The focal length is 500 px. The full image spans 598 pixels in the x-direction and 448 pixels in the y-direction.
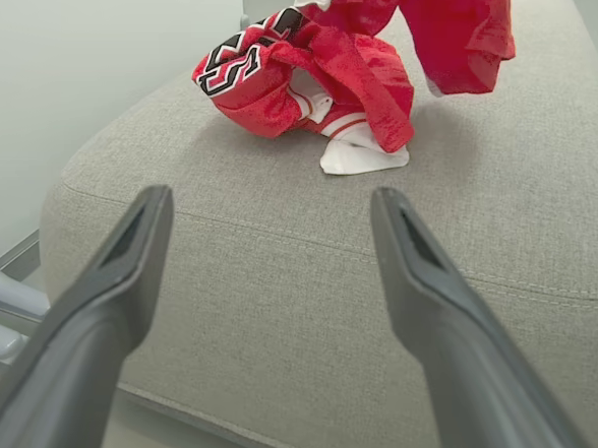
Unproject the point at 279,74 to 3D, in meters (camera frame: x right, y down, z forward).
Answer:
(-0.015, -0.120, 0.388)

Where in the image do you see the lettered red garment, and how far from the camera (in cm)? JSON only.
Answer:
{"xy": [265, 70], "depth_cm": 37.6}

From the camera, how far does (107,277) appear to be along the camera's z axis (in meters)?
0.080

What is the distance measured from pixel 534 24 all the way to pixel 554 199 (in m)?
0.426

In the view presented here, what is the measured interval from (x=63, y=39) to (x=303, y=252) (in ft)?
2.101

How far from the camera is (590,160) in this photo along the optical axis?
0.423 meters

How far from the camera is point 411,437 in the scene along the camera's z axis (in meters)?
0.399

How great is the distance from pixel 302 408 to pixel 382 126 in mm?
239

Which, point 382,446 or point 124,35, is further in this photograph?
point 124,35

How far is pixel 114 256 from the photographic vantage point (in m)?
0.087

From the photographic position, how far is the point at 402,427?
39.6 centimetres

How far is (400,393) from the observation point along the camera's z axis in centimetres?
37.9

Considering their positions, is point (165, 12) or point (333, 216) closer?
point (333, 216)

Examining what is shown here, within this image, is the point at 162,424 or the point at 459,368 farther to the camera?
the point at 162,424

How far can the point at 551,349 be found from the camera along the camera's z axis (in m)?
0.341

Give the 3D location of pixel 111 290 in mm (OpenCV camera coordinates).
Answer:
(-29, 10, 77)

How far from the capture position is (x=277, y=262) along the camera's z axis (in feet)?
1.245

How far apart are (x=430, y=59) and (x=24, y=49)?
2.023ft
